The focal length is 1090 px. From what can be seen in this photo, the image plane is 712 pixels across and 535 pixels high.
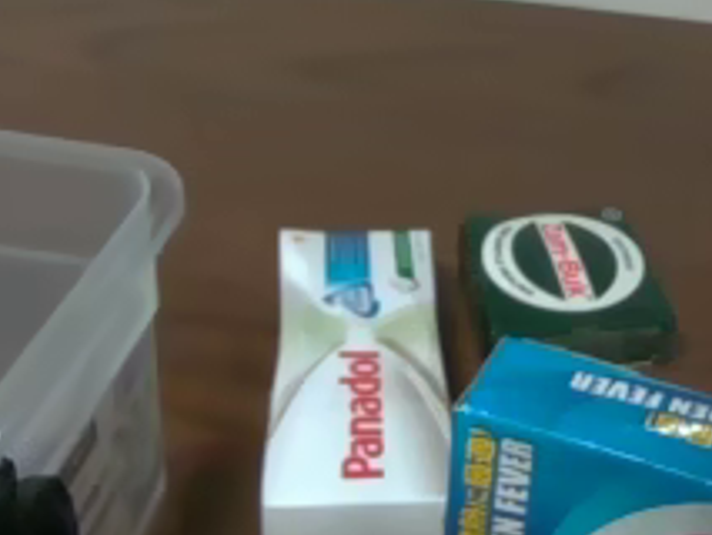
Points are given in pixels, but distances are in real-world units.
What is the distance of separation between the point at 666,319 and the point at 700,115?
0.597 ft

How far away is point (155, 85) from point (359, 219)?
0.483 feet

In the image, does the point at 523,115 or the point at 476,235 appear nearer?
the point at 476,235

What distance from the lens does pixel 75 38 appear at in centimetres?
56.9

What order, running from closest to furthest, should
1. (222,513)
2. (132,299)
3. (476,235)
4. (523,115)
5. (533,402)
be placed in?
(533,402), (132,299), (222,513), (476,235), (523,115)

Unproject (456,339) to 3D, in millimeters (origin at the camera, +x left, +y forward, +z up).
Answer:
(-35, 370, -24)

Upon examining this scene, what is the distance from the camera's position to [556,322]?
343mm

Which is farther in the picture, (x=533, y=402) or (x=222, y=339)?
(x=222, y=339)

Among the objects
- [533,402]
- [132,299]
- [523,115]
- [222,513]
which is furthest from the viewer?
[523,115]

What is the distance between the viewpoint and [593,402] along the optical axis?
0.20 meters

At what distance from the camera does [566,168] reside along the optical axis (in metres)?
0.46

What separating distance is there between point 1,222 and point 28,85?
9.66 inches

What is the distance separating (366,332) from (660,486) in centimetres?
15.2

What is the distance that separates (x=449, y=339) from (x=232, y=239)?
0.10 meters

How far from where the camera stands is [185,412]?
35.5 centimetres

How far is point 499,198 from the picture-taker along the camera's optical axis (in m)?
0.44

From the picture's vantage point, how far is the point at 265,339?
0.38 metres

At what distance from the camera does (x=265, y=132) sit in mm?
491

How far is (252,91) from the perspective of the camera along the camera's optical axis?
0.52 m

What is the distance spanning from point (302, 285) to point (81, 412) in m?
0.12

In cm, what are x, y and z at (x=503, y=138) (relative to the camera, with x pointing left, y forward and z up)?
(-6.6, 48.1, 5.7)

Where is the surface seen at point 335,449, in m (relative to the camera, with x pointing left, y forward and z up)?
(0.003, 0.299, -0.047)
